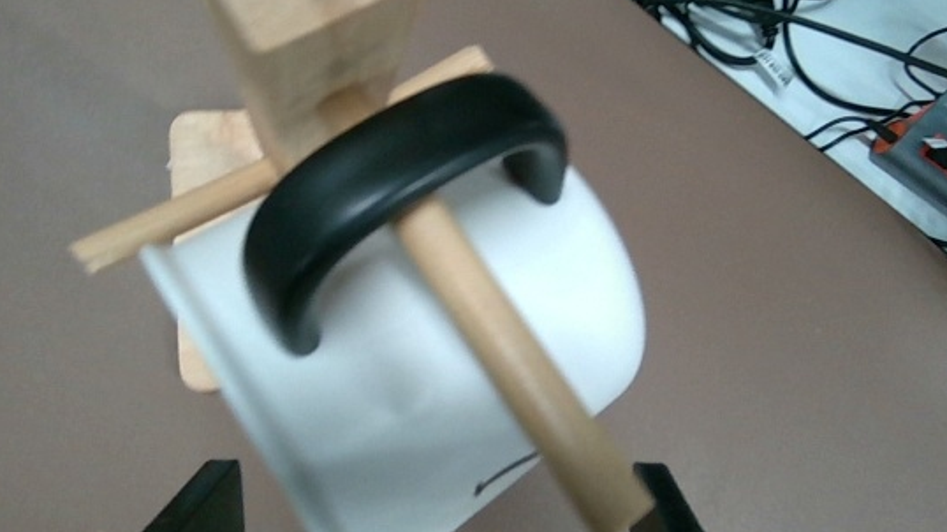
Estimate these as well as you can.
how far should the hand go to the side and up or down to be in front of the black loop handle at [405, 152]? 0.0 cm to the left, 8.1 cm up
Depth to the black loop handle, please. 10.1 cm
